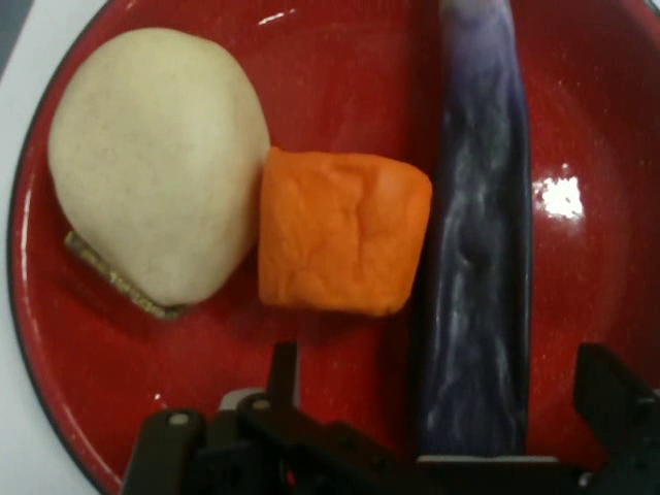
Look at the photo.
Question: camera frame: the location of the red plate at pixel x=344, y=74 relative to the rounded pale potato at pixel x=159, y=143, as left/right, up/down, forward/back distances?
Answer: right: 5.6 centimeters, up: 3.8 centimeters, forward: 6.4 centimeters

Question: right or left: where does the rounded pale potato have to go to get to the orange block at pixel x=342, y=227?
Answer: right

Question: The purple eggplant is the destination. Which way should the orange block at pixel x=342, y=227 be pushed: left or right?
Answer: right

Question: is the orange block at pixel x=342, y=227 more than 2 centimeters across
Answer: yes

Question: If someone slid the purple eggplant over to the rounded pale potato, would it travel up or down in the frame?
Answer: up

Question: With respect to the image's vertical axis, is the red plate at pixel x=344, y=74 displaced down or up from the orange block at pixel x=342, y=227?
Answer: up

